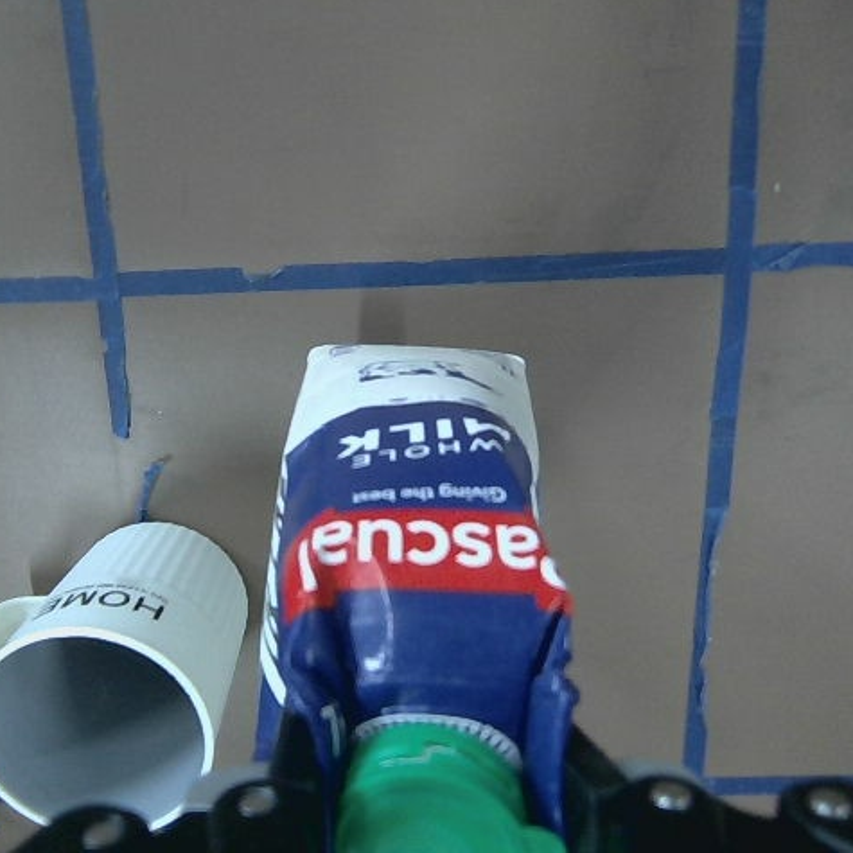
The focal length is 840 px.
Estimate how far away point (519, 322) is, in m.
0.328
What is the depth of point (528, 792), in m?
0.142
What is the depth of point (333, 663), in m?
0.147
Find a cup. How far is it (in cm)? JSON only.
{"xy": [85, 692], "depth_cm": 34.6}
